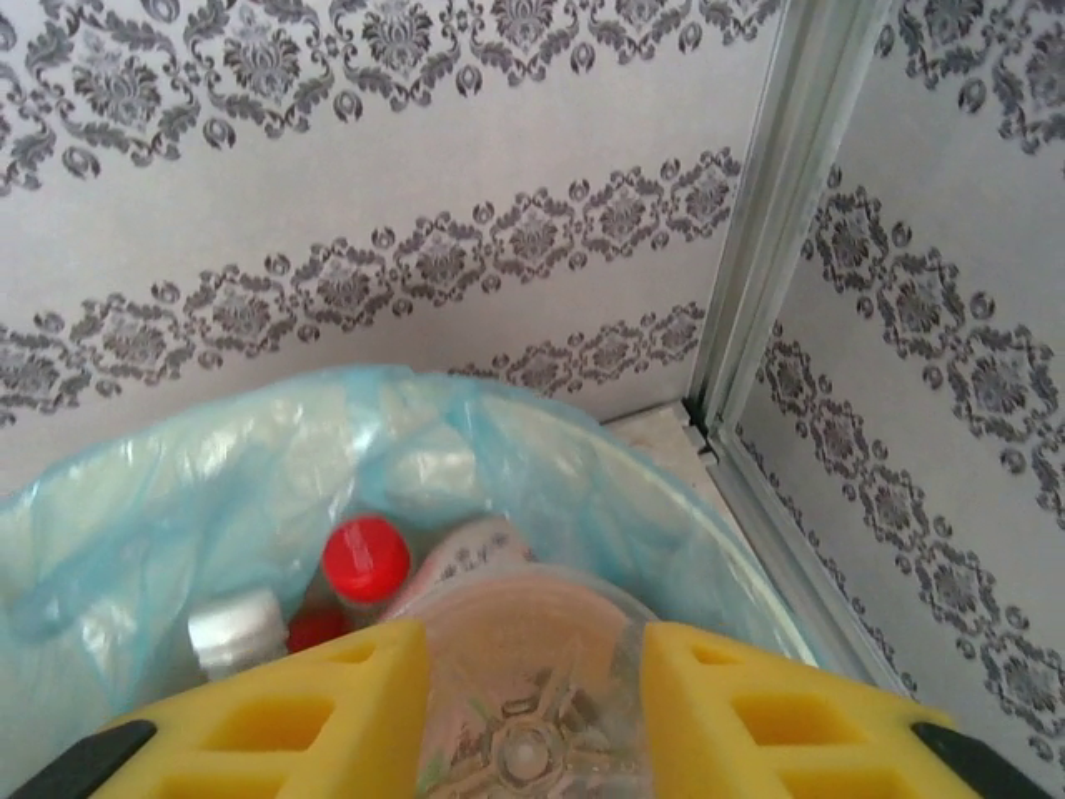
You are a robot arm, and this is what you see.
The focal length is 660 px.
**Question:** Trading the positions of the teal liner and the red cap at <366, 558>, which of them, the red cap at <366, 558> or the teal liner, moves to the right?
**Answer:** the red cap

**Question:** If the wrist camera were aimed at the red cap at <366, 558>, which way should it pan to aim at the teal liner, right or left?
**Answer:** right

